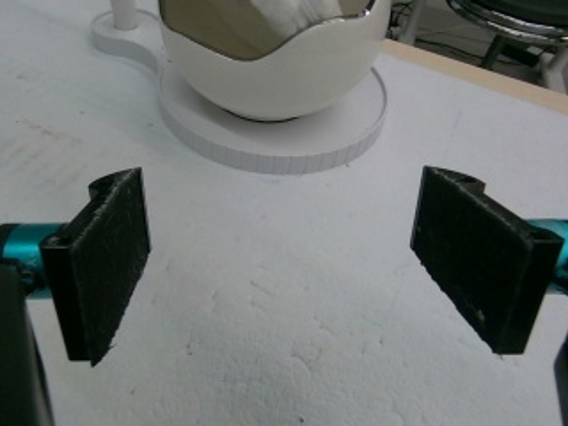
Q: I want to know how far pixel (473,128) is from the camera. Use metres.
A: approximately 0.296 m
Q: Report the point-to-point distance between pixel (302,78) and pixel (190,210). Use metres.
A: approximately 0.092 m
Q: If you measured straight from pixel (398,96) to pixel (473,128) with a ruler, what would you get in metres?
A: approximately 0.059 m
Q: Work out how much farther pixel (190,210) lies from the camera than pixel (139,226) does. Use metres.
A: approximately 0.106 m
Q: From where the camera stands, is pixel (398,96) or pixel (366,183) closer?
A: pixel (366,183)
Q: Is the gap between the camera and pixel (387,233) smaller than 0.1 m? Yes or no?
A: no
